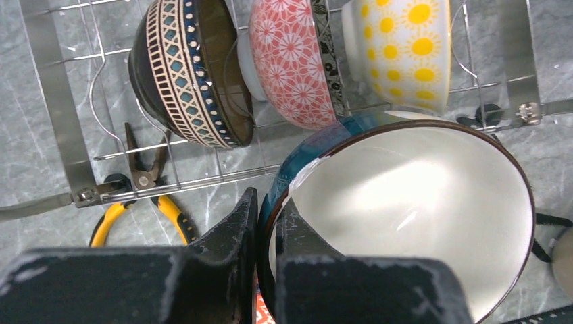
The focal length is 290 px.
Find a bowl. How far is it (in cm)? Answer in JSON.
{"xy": [396, 33], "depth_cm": 15.9}
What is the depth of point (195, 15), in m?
0.15
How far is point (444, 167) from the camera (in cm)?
13.3
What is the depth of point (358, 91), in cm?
29.0
